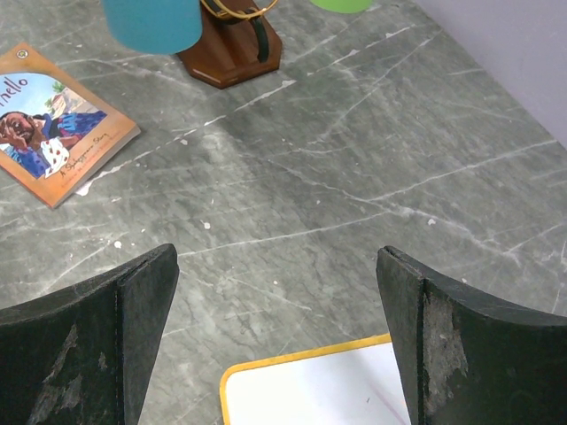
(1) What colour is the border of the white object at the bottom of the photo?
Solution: Yellow-orange
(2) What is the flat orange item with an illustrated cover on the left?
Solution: It is a book.
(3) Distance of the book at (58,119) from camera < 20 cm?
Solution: No
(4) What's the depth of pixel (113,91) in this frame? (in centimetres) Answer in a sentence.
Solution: I'd say 43.7 cm.
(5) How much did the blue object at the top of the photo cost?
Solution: The photo can't tell.
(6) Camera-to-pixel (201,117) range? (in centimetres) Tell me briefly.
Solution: Approximately 43.9 cm.
